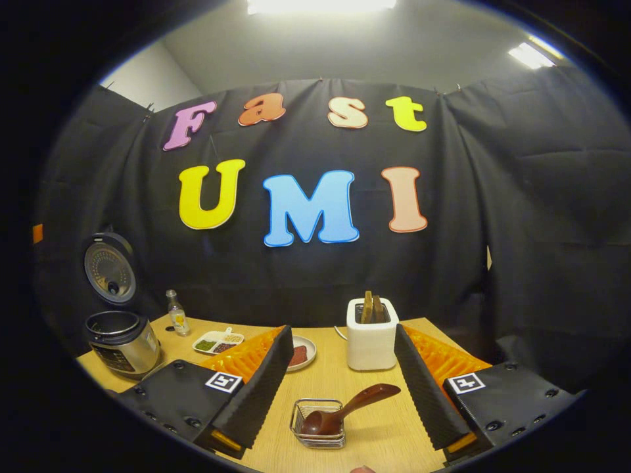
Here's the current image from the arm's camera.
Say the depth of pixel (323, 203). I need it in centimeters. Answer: 80.8
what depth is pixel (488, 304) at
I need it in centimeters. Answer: 58.4
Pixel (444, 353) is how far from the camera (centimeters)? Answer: 8.1
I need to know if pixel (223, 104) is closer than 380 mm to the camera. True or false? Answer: false
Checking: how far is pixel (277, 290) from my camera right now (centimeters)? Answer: 80.5
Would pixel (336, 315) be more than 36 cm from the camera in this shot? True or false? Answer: true
